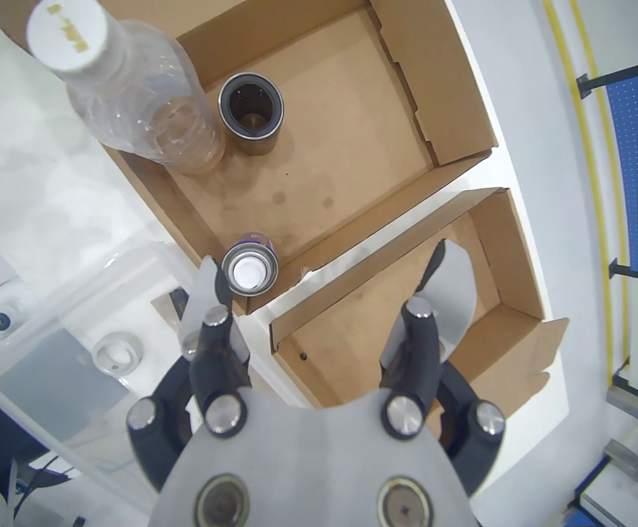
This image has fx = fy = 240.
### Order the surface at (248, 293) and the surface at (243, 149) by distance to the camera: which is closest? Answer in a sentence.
Between the surface at (248, 293) and the surface at (243, 149), the one more in the foreground is the surface at (248, 293).

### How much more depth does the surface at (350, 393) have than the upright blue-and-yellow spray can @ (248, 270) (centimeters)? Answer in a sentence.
From the camera, the surface at (350, 393) is more distant than the upright blue-and-yellow spray can @ (248, 270) by 17.3 centimetres.

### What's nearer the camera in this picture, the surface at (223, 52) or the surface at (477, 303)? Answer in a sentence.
The nearer to the camera, of the surface at (223, 52) and the surface at (477, 303), is the surface at (223, 52).

